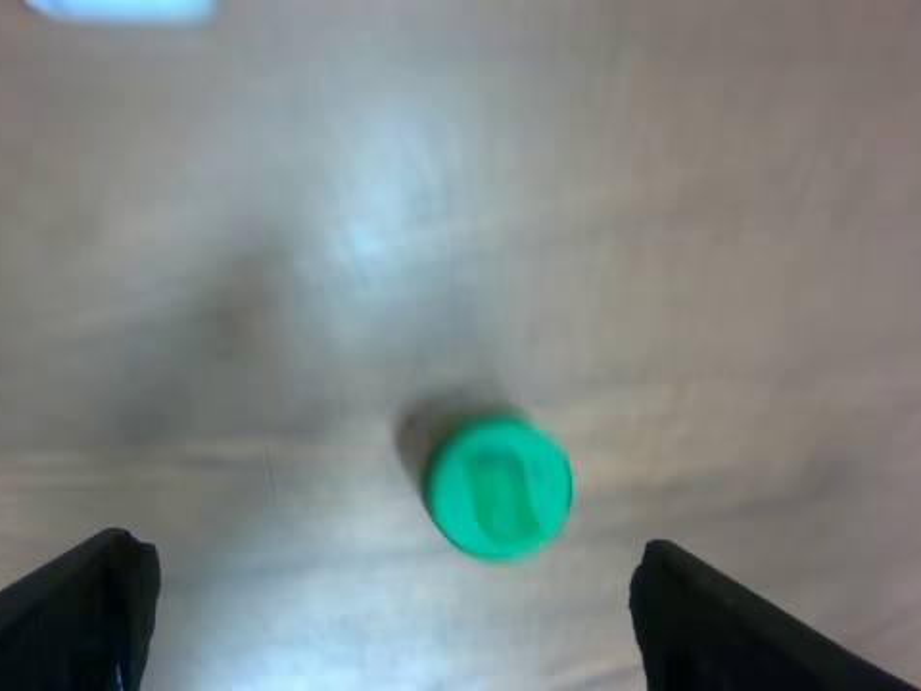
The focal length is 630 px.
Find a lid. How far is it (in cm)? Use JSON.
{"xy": [497, 482], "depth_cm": 27.6}
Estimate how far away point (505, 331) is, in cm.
35.6
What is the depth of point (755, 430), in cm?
38.5
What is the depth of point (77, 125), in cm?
31.3
